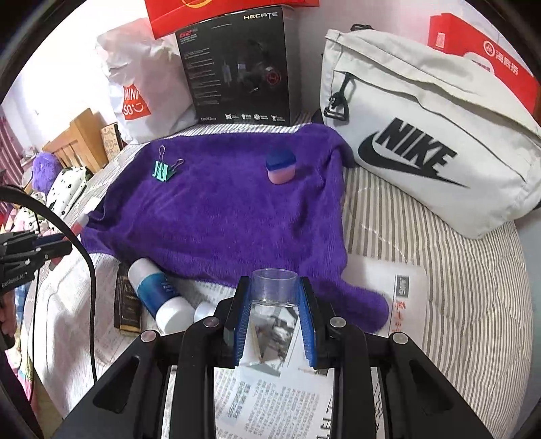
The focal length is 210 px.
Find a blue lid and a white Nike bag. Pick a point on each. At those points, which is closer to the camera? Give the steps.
Blue lid: pixel (279, 159), depth ≈ 23.0 cm
White Nike bag: pixel (429, 121), depth ≈ 15.4 cm
Compare the depths: 15.4 < 23.0
Closer: white Nike bag
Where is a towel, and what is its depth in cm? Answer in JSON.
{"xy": [216, 223], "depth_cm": 22.6}
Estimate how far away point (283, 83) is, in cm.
28.6
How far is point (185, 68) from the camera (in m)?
0.291
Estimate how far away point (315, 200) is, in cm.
22.9
